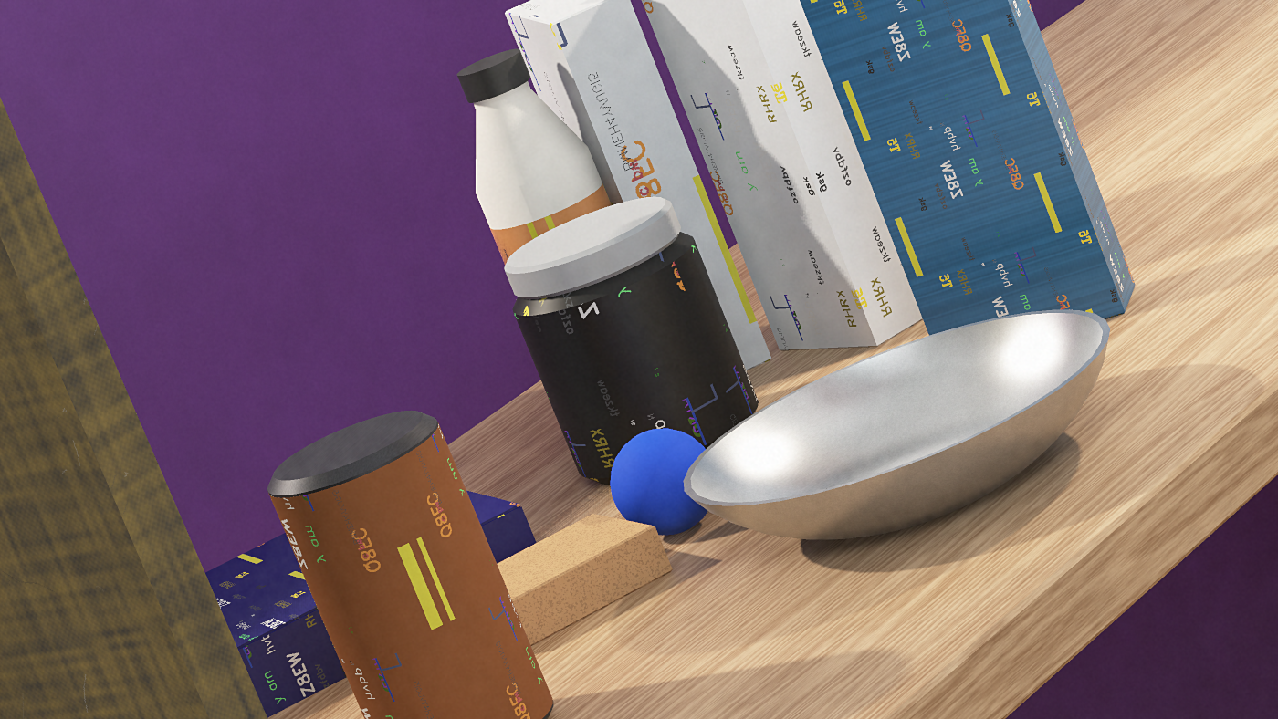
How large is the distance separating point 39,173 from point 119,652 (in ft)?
3.399

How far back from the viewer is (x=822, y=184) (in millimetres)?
2007

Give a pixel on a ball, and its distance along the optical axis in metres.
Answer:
(656, 481), 1.837 metres

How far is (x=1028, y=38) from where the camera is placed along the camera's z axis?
1.901m

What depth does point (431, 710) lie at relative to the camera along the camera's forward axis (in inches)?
65.29

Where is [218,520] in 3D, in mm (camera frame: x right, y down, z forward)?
(-217, 83, 2388)

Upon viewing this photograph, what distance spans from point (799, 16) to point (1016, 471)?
33.7 cm

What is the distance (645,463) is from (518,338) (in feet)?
2.421

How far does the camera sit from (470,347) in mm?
2543

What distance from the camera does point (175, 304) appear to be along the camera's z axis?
238.6 centimetres

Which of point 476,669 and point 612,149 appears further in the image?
point 612,149

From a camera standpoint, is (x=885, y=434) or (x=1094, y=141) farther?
(x=1094, y=141)

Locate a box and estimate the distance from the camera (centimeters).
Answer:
(581, 572), 179.5 centimeters

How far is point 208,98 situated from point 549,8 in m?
0.400

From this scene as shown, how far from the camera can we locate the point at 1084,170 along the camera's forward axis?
6.323 feet

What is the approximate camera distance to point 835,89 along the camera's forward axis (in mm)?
1915

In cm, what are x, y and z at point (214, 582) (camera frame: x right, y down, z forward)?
(-17.8, 9.3, 194.1)

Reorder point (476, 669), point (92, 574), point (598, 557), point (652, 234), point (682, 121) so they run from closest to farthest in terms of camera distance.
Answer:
1. point (92, 574)
2. point (476, 669)
3. point (598, 557)
4. point (652, 234)
5. point (682, 121)

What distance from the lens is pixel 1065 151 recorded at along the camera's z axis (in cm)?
190.4
